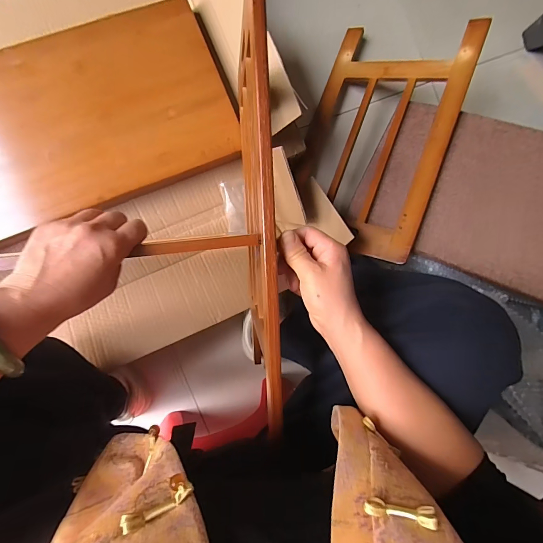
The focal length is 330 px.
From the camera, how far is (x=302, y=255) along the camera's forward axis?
1.084 ft

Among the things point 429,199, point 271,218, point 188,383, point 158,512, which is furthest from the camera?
point 188,383

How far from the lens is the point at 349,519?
207mm

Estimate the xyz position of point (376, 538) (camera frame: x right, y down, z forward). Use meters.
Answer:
(0.061, 0.155, 0.191)

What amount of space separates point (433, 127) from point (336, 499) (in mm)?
647

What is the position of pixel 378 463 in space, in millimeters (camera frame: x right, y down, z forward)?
(79, 141, 242)

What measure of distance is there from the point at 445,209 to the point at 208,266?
18.10 inches

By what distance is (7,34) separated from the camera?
58.1cm

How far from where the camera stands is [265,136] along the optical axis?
1.005 ft

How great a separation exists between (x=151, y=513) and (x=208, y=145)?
52.7 cm

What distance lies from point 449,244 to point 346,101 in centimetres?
41.3

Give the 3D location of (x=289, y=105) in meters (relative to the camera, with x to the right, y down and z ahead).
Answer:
(0.030, -0.283, 0.559)

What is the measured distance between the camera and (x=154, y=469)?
0.230 m

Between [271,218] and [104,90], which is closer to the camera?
[271,218]

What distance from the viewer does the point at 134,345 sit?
59.5 cm

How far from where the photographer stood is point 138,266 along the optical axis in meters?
0.637

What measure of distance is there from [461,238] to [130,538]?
62.9 centimetres

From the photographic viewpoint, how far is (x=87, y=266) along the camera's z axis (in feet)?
0.902

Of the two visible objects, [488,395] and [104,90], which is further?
[104,90]

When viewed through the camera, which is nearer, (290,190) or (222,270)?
(290,190)

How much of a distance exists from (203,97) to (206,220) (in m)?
0.219

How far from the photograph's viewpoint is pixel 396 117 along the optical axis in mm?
668

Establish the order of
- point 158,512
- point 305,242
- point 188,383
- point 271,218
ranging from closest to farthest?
point 158,512
point 271,218
point 305,242
point 188,383
